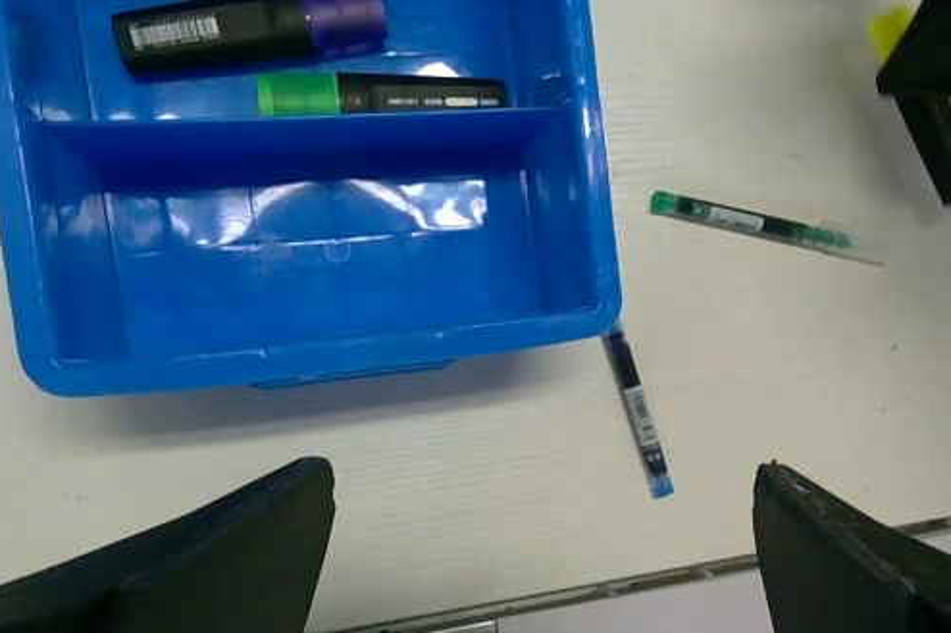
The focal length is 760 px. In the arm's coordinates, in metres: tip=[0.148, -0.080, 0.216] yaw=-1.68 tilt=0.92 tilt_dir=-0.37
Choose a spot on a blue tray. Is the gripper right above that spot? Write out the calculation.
Blue tray: pixel (199, 241)
Going straight down, the gripper lands at: (413, 423)
Gap right in the image ≈ -0.091 m
Gap up in the image ≈ 0.078 m
Image right, in the arm's axes = (cos(yaw), sin(yaw)) = (cos(-1.68), sin(-1.68)) = (-0.109, -0.994)
Image up, in the arm's axes = (-sin(yaw), cos(yaw)) = (0.994, -0.109)
Move = gap right * image right + gap up * image up = -0.091 * (-0.109, -0.994) + 0.078 * (0.994, -0.109) = (0.087, 0.082) m
Target = tip + move = (0.148, -0.080) + (0.087, 0.082) = (0.235, 0.002) m
Length of the move = sqrt(0.087^2 + 0.082^2) = 0.120 m
Lined up (within 0.02 m)? 0.120 >= 0.02, so no
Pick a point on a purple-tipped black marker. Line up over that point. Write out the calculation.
Purple-tipped black marker: pixel (332, 20)
Going straight down, the gripper lands at: (413, 423)
Gap right in the image ≈ -0.038 m
Gap up in the image ≈ 0.170 m
Image right, in the arm's axes = (cos(yaw), sin(yaw)) = (cos(-1.68), sin(-1.68)) = (-0.109, -0.994)
Image up, in the arm's axes = (-sin(yaw), cos(yaw)) = (0.994, -0.109)
Move = gap right * image right + gap up * image up = -0.038 * (-0.109, -0.994) + 0.170 * (0.994, -0.109) = (0.173, 0.019) m
Target = tip + move = (0.148, -0.080) + (0.173, 0.019) = (0.321, -0.061) m
Length of the move = sqrt(0.173^2 + 0.019^2) = 0.174 m
Lined up before the move (within 0.02 m)? 0.174 >= 0.02, so no
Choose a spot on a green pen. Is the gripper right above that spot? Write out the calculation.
Green pen: pixel (826, 239)
Going straight down, the gripper lands at: (413, 423)
Gap right in the image ≈ 0.215 m
Gap up in the image ≈ 0.096 m
Image right, in the arm's axes = (cos(yaw), sin(yaw)) = (cos(-1.68), sin(-1.68)) = (-0.109, -0.994)
Image up, in the arm's axes = (-sin(yaw), cos(yaw)) = (0.994, -0.109)
Move = gap right * image right + gap up * image up = 0.215 * (-0.109, -0.994) + 0.096 * (0.994, -0.109) = (0.072, -0.224) m
Target = tip + move = (0.148, -0.080) + (0.072, -0.224) = (0.220, -0.304) m
Length of the move = sqrt(0.072^2 + (-0.224)^2) = 0.235 m
Lined up (within 0.02 m)? 0.235 >= 0.02, so no
